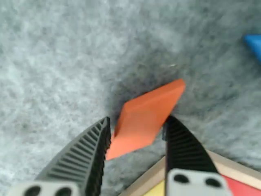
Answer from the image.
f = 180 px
Prompt: distance from camera to the surface at (51, 179), in centimetres? Digits only.
Response: 7

Prompt: How far back from the lens is the surface at (56, 172), in centimetres? Digits only.
Response: 8

Prompt: Is it the case that the surface at (52, 121) lies farther from the camera than the smooth orange parallelogram located at (149, 107)?
Response: Yes.

